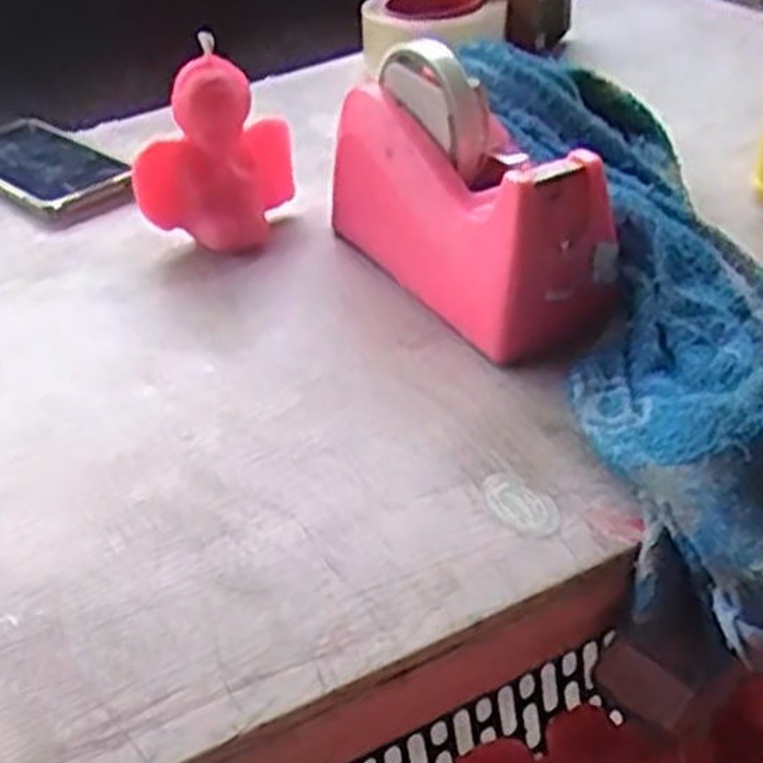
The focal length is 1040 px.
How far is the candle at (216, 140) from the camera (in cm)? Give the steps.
Opposite edges: (241, 70), (160, 230)
Actual size ≈ 11.1 cm
Size in pixels = √((241 - 160)² + (230 - 70)²) = 179 px
Distance = focal length · actual size / size in pixels = 1040 · 11.1 / 179 = 64.5 cm
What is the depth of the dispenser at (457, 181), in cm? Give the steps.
Opposite edges: (346, 95), (605, 309)
Actual size ≈ 18.2 cm
Size in pixels = √((605 - 346)² + (309 - 95)²) = 336 px
Distance = focal length · actual size / size in pixels = 1040 · 18.2 / 336 = 56.3 cm
